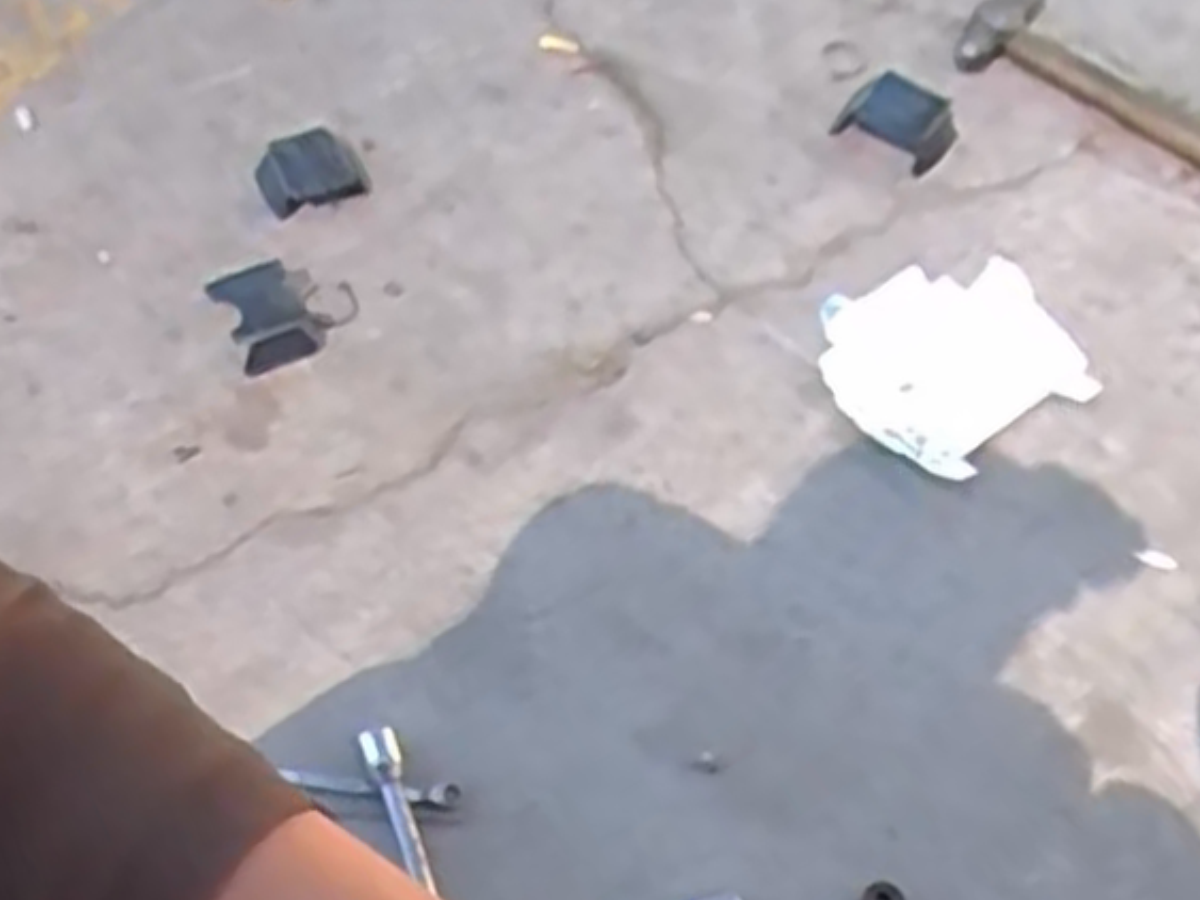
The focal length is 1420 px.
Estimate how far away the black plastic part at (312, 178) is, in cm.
115.7
